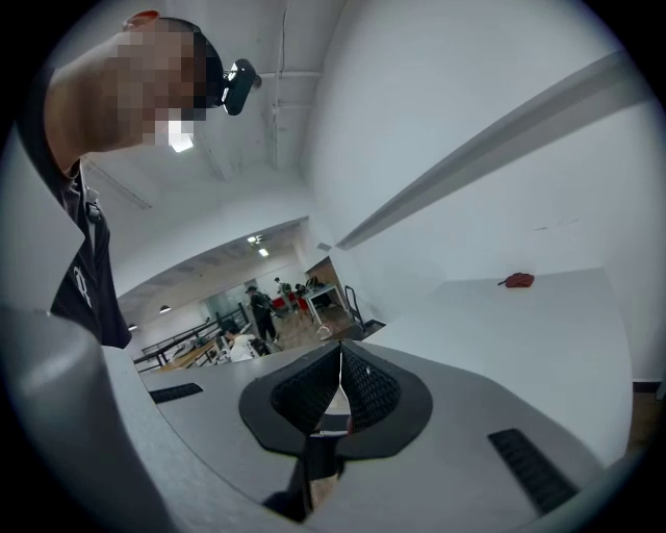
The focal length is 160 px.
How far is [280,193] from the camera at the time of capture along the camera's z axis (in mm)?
2010

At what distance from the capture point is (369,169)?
940 mm

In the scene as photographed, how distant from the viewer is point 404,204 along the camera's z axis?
0.961 meters

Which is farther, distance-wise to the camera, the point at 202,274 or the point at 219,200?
the point at 202,274

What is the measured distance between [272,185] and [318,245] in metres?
1.080

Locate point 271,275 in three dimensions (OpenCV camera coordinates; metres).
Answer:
(-1.928, 0.336, 4.430)

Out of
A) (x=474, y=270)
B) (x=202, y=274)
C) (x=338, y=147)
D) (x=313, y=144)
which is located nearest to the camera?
(x=474, y=270)

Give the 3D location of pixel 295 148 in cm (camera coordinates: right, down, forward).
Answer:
(-54.9, -153.1, 177.3)

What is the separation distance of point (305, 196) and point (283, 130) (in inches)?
35.37

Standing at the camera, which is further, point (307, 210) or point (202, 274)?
point (202, 274)

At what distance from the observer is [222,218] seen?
5.685 ft

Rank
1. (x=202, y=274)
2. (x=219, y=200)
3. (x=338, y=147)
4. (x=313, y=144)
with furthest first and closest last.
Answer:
1. (x=202, y=274)
2. (x=219, y=200)
3. (x=313, y=144)
4. (x=338, y=147)

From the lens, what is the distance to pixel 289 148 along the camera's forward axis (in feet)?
5.693

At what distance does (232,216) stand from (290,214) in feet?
2.531

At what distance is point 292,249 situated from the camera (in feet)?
15.337

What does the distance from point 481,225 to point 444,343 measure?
56.0 centimetres

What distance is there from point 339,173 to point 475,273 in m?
1.265

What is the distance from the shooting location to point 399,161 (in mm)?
719

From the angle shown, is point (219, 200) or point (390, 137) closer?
point (390, 137)

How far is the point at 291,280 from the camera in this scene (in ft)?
14.934

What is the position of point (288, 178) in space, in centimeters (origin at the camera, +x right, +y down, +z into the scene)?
(-69.5, -124.6, 207.7)

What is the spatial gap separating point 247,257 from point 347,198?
421.2cm

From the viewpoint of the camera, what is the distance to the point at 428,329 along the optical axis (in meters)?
0.584
